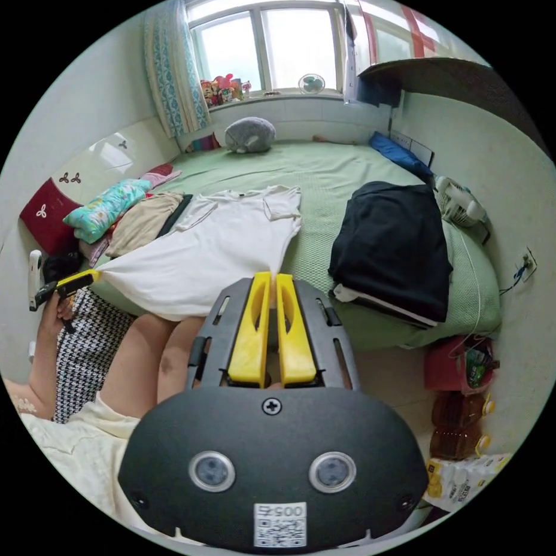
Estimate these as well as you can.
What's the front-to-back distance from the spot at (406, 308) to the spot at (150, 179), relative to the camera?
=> 64.4 cm
